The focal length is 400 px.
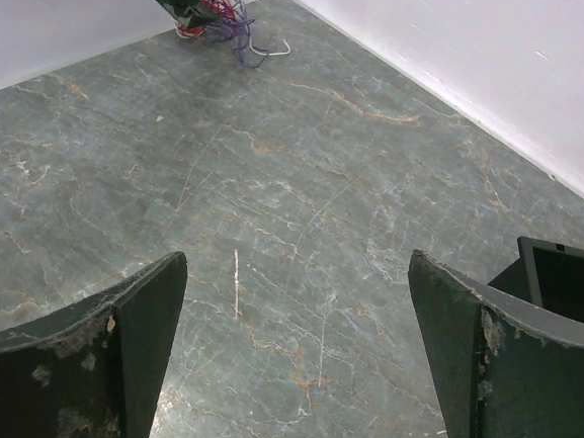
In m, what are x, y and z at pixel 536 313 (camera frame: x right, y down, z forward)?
(0.056, 0.021, 0.088)

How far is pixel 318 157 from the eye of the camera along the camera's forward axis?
0.461 meters

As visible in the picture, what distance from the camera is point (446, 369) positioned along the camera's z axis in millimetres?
114

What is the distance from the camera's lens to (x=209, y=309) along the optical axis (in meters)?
0.346

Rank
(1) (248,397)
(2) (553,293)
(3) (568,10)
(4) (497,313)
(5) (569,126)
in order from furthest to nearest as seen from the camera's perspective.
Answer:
(5) (569,126), (3) (568,10), (2) (553,293), (1) (248,397), (4) (497,313)

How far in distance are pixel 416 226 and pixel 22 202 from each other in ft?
1.301

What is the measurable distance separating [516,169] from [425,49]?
8.48 inches

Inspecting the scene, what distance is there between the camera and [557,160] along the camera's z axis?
496 mm

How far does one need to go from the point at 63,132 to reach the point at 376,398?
0.422 m

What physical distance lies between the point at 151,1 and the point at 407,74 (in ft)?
1.312

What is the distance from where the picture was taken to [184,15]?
0.448m

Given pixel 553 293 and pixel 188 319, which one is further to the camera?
pixel 553 293

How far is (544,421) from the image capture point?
0.069m

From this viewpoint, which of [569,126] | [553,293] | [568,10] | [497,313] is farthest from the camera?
[569,126]

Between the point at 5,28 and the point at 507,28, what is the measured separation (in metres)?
0.620

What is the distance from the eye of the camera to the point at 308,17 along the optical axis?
63.1 cm

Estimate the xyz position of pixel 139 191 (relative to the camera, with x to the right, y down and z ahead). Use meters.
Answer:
(-0.156, -0.028, 0.407)

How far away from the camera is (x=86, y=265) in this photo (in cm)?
35.7

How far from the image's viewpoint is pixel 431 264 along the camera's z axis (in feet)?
0.421

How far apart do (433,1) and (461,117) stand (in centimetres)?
15.8

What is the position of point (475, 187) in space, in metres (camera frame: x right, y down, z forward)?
(0.217, -0.037, 0.461)

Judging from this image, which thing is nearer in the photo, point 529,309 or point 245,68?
point 529,309
